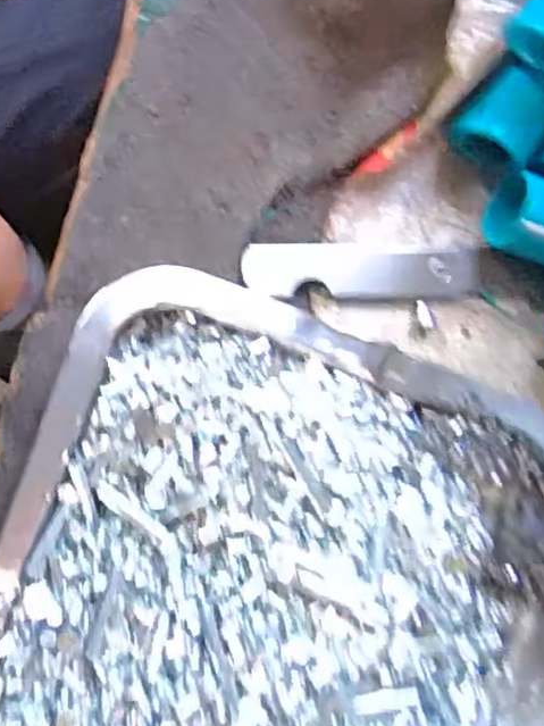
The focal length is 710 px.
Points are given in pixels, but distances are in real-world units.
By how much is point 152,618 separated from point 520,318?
0.594 ft

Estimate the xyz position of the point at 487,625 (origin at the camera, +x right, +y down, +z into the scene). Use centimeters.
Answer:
(6.6, 8.0, 27.8)

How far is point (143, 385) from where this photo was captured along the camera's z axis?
0.249 meters

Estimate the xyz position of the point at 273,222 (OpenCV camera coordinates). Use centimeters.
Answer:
(0.0, -5.7, 27.9)

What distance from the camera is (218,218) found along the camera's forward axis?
0.897 ft

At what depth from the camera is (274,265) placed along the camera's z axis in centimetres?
27.7

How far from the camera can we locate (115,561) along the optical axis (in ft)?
0.809

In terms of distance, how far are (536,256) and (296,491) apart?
0.129 metres

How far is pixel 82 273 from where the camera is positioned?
262 millimetres

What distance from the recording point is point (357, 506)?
0.261m

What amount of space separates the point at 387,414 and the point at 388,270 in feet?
0.187

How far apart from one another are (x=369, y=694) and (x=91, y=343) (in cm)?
13.9

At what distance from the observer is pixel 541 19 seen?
25.4cm

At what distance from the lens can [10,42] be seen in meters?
0.343

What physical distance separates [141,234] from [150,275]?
29mm

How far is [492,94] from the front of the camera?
10.88 inches

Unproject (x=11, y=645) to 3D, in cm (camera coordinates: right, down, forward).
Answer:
(-8.4, 8.6, 23.7)

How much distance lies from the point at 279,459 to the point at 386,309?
2.94 inches
